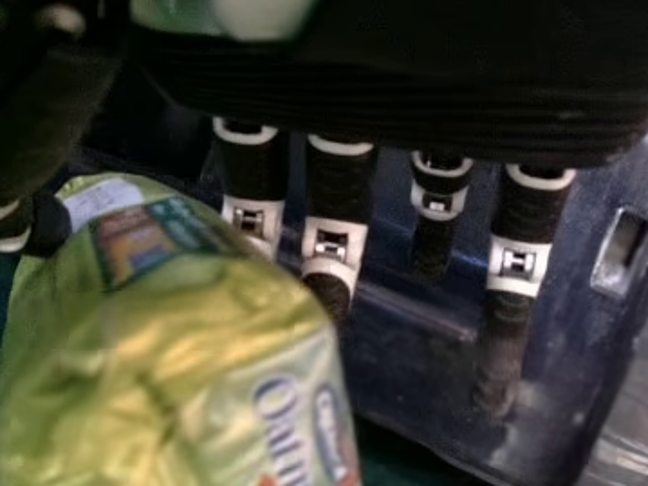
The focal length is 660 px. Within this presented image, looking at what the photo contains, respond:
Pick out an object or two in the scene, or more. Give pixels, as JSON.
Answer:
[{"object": "biscuit packet", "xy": [168, 448]}]

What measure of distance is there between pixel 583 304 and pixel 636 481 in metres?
0.057

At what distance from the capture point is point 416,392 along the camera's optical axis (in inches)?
7.84

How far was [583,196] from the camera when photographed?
185 millimetres

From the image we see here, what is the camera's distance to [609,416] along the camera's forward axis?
0.485 feet

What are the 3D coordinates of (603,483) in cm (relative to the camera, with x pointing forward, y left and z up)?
(14.5, -6.8, -5.9)

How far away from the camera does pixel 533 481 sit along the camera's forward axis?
0.182 m

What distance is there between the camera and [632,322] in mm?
160

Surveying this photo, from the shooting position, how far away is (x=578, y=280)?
0.183 metres

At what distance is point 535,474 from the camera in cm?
18.2

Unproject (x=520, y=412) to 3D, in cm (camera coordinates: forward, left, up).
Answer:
(18.6, -5.8, -5.0)

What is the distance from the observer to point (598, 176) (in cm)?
18.3
